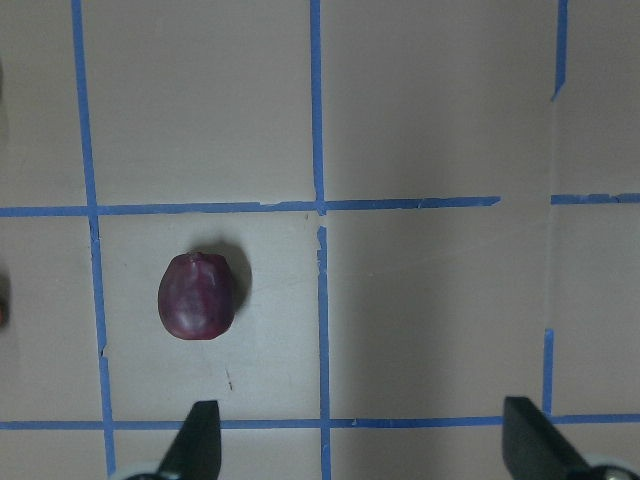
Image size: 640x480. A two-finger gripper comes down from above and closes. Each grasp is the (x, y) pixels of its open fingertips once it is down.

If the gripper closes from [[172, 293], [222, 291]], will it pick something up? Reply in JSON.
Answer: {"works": false, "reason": "too_narrow"}

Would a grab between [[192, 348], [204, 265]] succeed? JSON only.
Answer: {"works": false, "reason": "finger_hits_object"}

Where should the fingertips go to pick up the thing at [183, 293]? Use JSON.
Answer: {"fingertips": [[152, 293], [243, 291]]}

